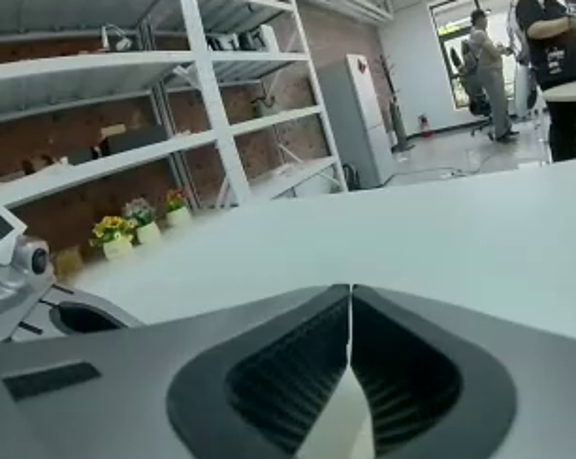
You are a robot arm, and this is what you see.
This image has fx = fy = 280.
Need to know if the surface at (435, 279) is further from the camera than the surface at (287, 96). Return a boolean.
false
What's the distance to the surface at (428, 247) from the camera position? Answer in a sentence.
Its depth is about 0.30m.
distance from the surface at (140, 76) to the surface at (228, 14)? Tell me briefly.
About 0.88m apart.
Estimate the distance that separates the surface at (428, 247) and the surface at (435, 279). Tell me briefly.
Around 0.06m, point to point.
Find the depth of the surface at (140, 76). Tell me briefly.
Around 1.35m.
